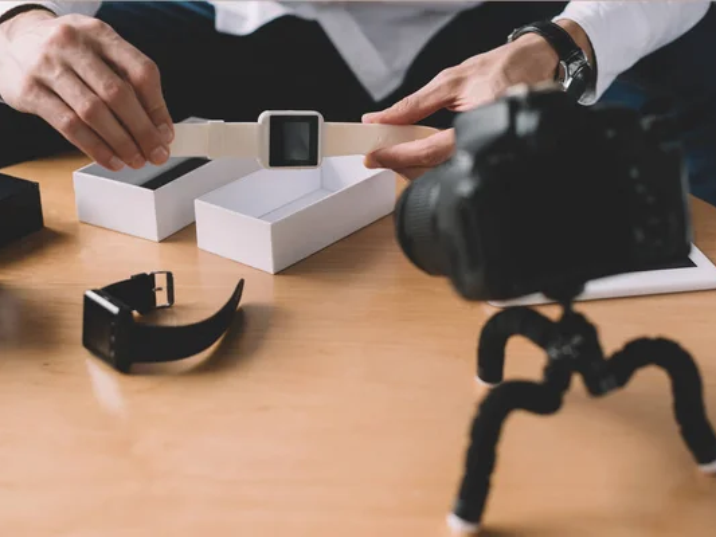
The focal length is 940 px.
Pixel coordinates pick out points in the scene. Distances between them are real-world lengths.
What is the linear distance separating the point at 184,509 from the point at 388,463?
0.13m

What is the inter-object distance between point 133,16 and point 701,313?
0.80 meters

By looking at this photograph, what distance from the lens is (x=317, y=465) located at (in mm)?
614

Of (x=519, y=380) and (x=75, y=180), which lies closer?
(x=519, y=380)

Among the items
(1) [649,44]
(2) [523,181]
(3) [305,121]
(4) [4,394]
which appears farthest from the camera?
(1) [649,44]

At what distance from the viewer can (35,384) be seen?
0.70 m

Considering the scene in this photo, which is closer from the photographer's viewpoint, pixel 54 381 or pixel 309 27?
pixel 54 381

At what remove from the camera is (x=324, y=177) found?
0.99 metres

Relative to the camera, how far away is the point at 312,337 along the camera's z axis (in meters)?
0.76

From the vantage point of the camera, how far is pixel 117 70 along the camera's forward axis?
842 mm

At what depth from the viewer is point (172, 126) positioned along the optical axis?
825 mm

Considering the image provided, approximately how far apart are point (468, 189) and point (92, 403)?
35 centimetres

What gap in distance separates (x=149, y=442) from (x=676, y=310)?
44 centimetres

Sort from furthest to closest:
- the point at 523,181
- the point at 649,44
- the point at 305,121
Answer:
the point at 649,44
the point at 305,121
the point at 523,181

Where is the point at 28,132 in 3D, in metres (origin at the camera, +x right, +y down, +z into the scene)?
(-0.38, -0.16, 1.09)

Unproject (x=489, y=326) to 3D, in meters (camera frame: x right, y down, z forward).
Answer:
(0.09, 0.04, 0.64)

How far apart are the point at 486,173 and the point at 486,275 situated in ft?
0.17

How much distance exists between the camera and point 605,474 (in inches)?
24.0

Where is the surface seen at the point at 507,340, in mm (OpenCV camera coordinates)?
(104, 50, 654)

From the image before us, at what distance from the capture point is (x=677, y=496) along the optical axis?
591 mm

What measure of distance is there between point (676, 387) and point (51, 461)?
41 centimetres

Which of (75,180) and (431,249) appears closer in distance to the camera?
(431,249)

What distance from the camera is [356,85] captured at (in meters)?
1.24
